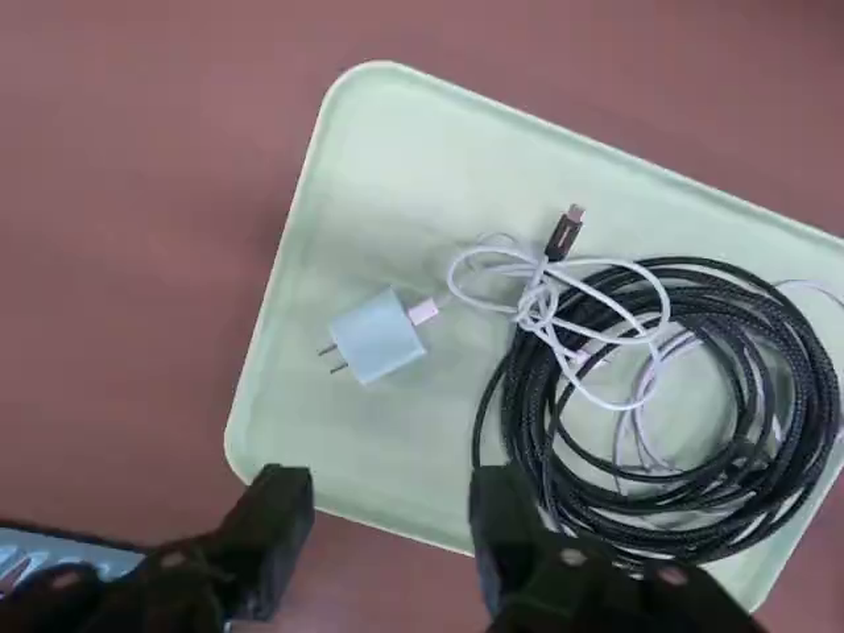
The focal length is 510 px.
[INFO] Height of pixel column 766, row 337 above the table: 1.8 centimetres
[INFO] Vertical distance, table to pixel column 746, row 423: 1.8 centimetres
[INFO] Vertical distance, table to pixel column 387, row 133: 0.0 centimetres
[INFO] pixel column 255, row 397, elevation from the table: 0.0 centimetres
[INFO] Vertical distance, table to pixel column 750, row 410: 1.7 centimetres
